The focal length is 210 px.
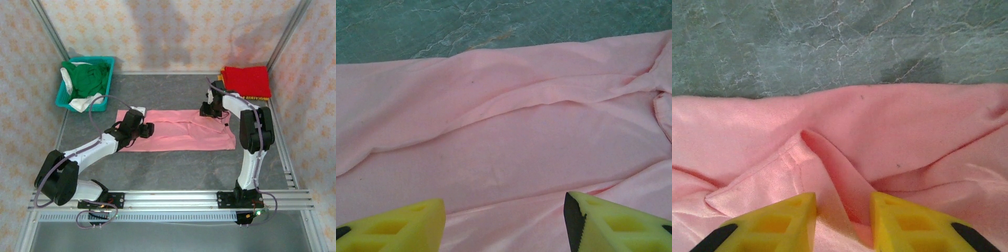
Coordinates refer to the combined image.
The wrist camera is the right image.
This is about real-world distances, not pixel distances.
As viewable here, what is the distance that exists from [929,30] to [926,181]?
2.75 inches

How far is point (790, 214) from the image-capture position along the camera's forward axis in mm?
70

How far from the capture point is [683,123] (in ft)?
0.42

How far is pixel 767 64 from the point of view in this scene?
0.12 meters

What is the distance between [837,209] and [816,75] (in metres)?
0.07

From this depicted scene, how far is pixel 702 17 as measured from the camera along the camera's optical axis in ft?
0.41

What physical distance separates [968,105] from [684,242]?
22.6 centimetres

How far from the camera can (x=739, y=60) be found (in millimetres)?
122

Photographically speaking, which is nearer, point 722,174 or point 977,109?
point 977,109

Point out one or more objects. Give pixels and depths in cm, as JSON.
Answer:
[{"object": "pink cloth", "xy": [908, 126], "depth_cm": 9.7}]

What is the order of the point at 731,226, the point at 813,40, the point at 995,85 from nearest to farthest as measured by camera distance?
the point at 731,226, the point at 995,85, the point at 813,40

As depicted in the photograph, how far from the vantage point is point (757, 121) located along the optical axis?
0.370 feet

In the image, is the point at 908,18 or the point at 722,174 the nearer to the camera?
the point at 908,18

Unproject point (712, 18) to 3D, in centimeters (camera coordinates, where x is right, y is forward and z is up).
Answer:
(-7.8, 12.2, 6.4)

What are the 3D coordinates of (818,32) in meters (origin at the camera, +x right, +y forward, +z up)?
(-0.012, 0.105, 0.047)

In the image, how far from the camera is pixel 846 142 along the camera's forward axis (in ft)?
0.35

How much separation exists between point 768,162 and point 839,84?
5.8cm

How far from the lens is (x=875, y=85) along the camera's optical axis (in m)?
0.10
